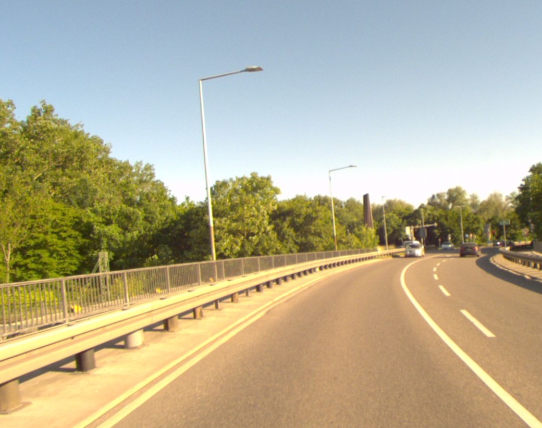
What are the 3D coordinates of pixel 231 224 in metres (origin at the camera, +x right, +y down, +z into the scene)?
(-3.22, 1.07, 44.07)

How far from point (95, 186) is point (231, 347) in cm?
6097

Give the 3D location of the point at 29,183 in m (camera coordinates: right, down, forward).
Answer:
(-24.20, -2.96, 53.28)

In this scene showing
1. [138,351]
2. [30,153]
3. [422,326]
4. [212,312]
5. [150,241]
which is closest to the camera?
[138,351]

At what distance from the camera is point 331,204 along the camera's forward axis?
42.7 metres

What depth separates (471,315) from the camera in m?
9.77

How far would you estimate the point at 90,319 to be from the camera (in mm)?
11060

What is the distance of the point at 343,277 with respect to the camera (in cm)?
2249

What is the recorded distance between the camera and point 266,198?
48579 millimetres

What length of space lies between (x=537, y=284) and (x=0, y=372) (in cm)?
1633

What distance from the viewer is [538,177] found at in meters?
62.7

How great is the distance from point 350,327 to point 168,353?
3.63 metres

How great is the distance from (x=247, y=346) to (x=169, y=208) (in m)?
48.6

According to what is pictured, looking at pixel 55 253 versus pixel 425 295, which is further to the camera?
pixel 55 253

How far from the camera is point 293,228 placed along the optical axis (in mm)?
42597

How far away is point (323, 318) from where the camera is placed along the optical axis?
34.4 feet

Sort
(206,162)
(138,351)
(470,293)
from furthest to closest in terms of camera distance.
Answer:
1. (206,162)
2. (470,293)
3. (138,351)

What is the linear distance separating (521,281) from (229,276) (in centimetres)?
1183

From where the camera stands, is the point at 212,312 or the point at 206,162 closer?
the point at 212,312

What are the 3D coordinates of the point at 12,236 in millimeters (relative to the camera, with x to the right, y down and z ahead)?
(-20492, 2035, 41829)

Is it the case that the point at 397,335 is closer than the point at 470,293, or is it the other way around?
the point at 397,335

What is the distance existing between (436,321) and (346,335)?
2.23 m

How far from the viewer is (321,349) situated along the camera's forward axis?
7.39m
